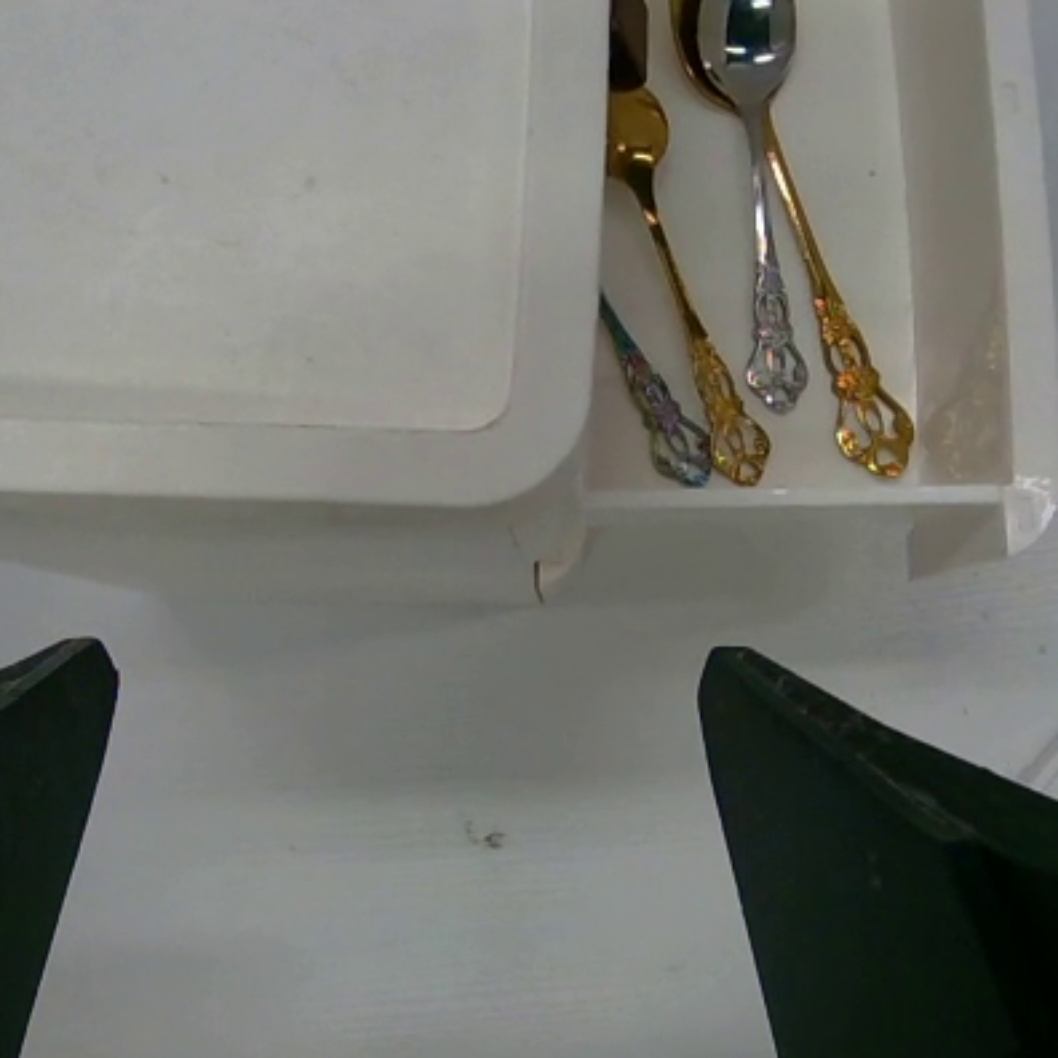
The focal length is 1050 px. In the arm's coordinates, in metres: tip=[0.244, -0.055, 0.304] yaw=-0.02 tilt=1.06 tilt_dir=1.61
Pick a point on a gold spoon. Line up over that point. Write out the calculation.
Gold spoon: pixel (634, 113)
Going straight down, the gripper lands at: (498, 708)
Error right in the image ≈ 0.053 m
Error up in the image ≈ 0.202 m
Image right, in the arm's axes = (cos(yaw), sin(yaw)) = (cos(-0.02), sin(-0.02)) = (1.000, -0.020)
Image up, in the arm's axes = (-sin(yaw), cos(yaw)) = (0.020, 1.000)
Move = error right * image right + error up * image up = 0.053 * (1.000, -0.020) + 0.202 * (0.020, 1.000) = (0.057, 0.201) m
Target = tip + move = (0.244, -0.055) + (0.057, 0.201) = (0.301, 0.146) m
Distance to move = sqrt(0.057^2 + 0.201^2) = 0.209 m
Lined up before the move (within 0.02 m)? 0.209 >= 0.02, so no
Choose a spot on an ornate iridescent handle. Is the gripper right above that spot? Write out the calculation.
Ornate iridescent handle: pixel (677, 436)
Going straight down, the gripper lands at: (498, 708)
Error right in the image ≈ 0.065 m
Error up in the image ≈ 0.090 m
Image right, in the arm's axes = (cos(yaw), sin(yaw)) = (cos(-0.02), sin(-0.02)) = (1.000, -0.020)
Image up, in the arm's axes = (-sin(yaw), cos(yaw)) = (0.020, 1.000)
Move = error right * image right + error up * image up = 0.065 * (1.000, -0.020) + 0.090 * (0.020, 1.000) = (0.067, 0.089) m
Target = tip + move = (0.244, -0.055) + (0.067, 0.089) = (0.311, 0.034) m
Distance to move = sqrt(0.067^2 + 0.089^2) = 0.111 m
Lined up (within 0.02 m)? 0.111 >= 0.02, so no
